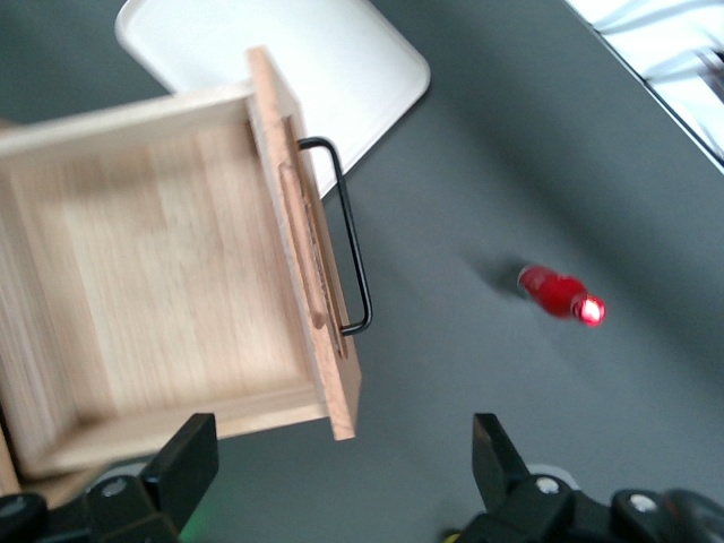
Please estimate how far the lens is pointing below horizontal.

82°.

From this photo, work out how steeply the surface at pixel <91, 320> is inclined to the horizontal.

2°.

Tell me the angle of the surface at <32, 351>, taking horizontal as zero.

89°.

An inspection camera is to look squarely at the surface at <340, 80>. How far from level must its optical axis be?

88°.

